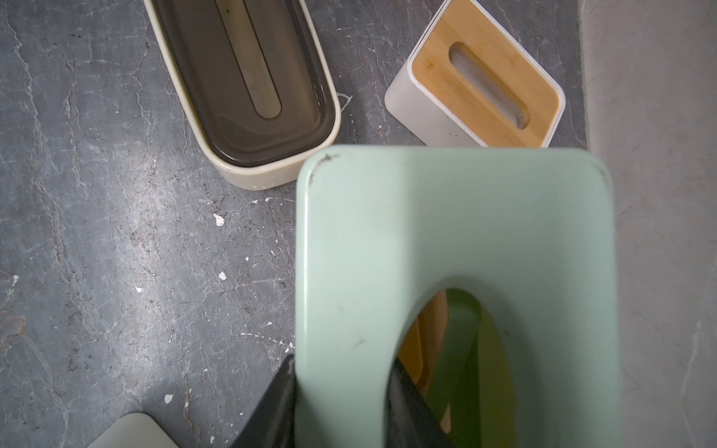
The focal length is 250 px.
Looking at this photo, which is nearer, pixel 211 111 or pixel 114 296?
pixel 211 111

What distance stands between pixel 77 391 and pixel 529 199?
35.5cm

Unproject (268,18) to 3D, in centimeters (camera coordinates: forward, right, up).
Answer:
(20.8, -6.4, 15.9)

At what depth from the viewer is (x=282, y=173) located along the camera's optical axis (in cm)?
21.7

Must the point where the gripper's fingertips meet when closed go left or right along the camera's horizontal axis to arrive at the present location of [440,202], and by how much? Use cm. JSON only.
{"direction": "right", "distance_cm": 3.1}

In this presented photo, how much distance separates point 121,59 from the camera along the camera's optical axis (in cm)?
23.8

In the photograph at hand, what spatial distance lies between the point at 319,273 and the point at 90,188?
0.889 feet

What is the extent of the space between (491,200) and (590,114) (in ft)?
1.558

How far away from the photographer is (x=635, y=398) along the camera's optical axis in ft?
1.161

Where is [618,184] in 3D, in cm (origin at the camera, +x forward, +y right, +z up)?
(37.0, 40.4, 5.5)

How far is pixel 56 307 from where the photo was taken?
0.218 meters

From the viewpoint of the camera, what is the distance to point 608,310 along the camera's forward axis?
8.5 centimetres

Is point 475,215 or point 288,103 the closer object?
point 475,215

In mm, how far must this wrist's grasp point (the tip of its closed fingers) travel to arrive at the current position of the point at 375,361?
20

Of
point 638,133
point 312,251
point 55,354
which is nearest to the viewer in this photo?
point 312,251

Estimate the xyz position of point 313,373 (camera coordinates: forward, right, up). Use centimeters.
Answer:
(7.9, -1.0, -4.4)

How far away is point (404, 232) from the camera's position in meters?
0.083

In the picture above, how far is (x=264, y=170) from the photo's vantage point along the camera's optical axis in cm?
19.8

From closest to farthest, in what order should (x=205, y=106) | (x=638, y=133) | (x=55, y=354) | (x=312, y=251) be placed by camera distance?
(x=312, y=251), (x=205, y=106), (x=55, y=354), (x=638, y=133)

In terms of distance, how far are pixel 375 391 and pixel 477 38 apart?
328 millimetres

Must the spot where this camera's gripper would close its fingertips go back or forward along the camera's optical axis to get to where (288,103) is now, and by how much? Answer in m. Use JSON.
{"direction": "forward", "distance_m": 0.114}

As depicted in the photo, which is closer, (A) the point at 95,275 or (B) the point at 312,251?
(B) the point at 312,251

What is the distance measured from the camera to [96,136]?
23.1 cm

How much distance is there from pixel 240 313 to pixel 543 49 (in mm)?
523

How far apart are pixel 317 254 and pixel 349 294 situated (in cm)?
1.6

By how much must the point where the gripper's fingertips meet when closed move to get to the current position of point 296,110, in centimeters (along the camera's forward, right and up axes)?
(11.5, -4.1, 13.9)

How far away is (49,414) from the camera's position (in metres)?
0.213
